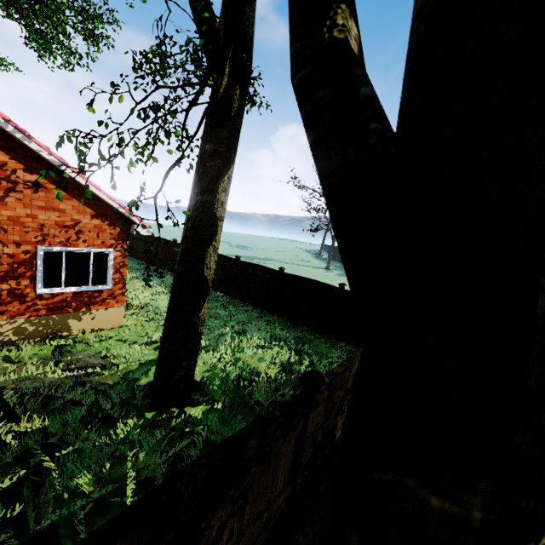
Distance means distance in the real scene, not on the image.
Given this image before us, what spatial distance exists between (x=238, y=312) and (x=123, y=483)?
9405 mm

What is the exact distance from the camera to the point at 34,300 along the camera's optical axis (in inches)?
314

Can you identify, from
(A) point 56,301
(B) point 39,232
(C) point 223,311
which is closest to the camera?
(B) point 39,232

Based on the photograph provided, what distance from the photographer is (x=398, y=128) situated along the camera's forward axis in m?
0.62

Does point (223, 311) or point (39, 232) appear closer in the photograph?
point (39, 232)

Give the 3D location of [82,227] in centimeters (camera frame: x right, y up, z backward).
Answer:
(-593, 139, -848)

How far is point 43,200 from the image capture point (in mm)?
7645

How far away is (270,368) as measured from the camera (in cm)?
857

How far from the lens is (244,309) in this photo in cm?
1444

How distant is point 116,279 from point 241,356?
5167mm

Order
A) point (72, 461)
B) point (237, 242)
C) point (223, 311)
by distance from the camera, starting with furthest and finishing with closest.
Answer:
point (237, 242)
point (223, 311)
point (72, 461)

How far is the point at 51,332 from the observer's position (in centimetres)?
847

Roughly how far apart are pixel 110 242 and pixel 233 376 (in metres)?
6.09

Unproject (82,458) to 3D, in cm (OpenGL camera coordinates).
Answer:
(-334, -326, -478)

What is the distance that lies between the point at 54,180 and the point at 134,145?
17.9ft

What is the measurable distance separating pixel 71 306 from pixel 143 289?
18.8 feet

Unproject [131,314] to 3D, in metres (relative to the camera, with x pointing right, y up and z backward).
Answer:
(-5.80, -1.74, -11.22)

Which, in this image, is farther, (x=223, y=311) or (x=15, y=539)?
(x=223, y=311)

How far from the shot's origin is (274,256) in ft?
152

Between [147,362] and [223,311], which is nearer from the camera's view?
[147,362]

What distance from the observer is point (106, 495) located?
427cm

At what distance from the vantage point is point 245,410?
6715 millimetres

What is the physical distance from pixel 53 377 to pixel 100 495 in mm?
3778
